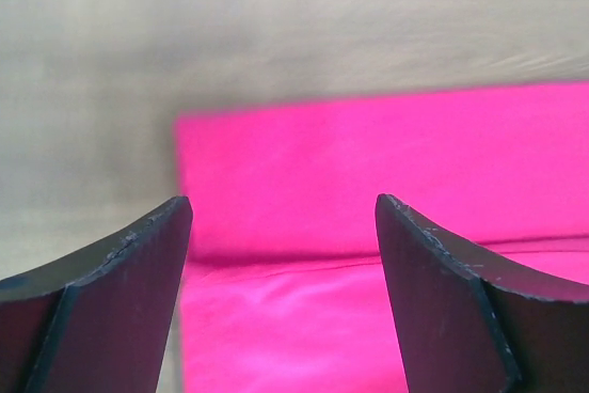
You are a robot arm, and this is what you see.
the pink fabric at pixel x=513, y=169 forward offset from the jaw tips along the approach axis - 85 millimeters
the pink fabric lateral side vs the fingertips - right
